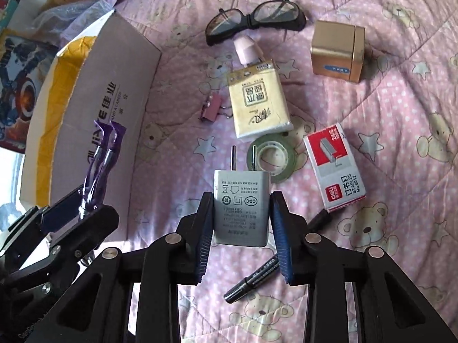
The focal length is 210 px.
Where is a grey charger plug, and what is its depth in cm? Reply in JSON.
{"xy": [242, 193], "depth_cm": 10.8}
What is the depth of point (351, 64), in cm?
17.3
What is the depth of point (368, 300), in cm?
4.6
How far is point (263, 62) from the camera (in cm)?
21.4
